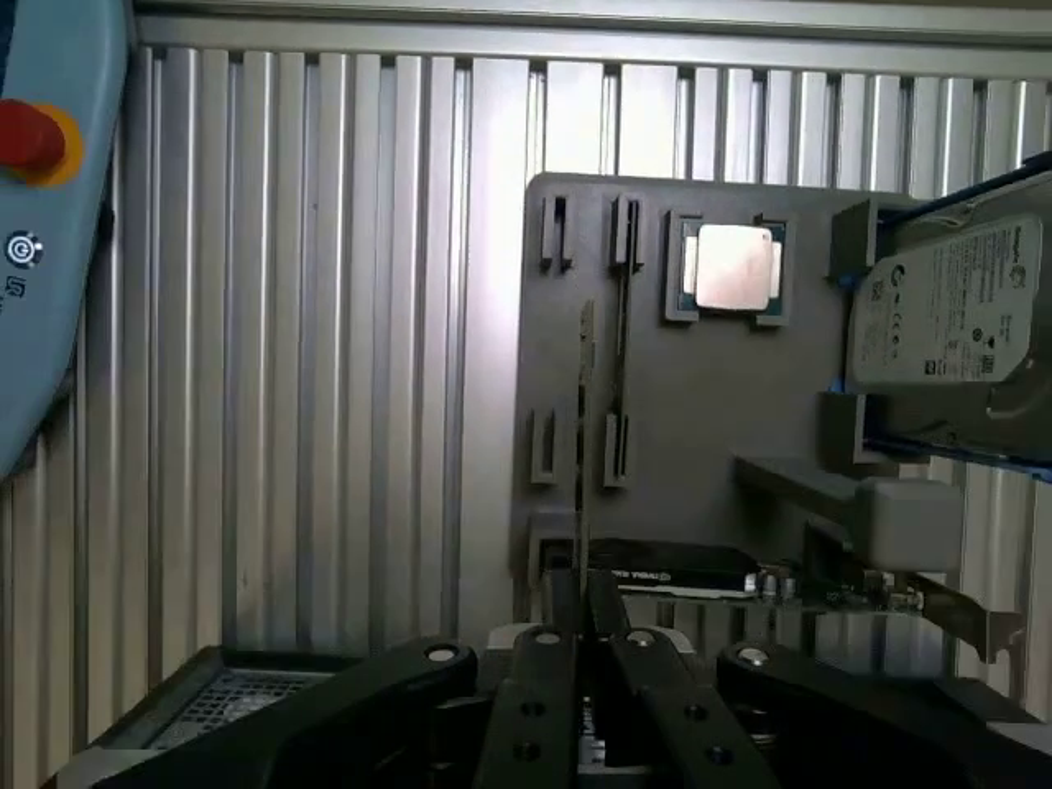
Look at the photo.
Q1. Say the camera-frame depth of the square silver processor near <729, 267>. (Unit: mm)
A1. 325 millimetres, roughly.

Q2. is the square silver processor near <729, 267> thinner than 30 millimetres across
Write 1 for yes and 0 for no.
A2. 0

